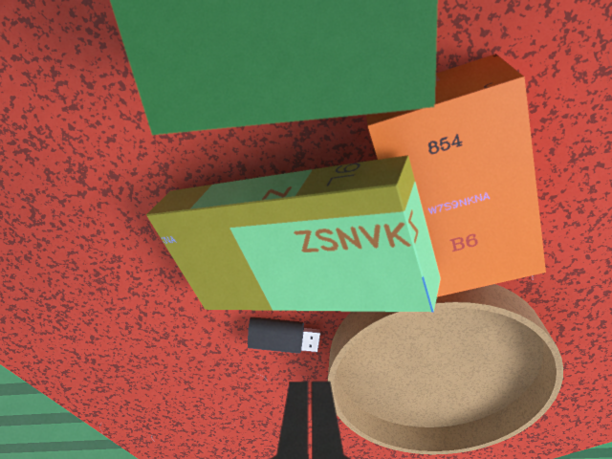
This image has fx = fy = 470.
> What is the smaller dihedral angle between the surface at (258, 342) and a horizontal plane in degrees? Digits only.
1
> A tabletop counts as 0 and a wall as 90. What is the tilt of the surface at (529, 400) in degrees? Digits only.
87
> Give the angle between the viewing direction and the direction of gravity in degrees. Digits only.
33
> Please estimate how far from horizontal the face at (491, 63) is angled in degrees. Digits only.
90
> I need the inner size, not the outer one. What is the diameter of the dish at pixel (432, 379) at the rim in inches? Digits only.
4
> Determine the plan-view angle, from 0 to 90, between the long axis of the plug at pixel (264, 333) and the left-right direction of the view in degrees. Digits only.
5
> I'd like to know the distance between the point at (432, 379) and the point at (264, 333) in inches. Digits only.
4
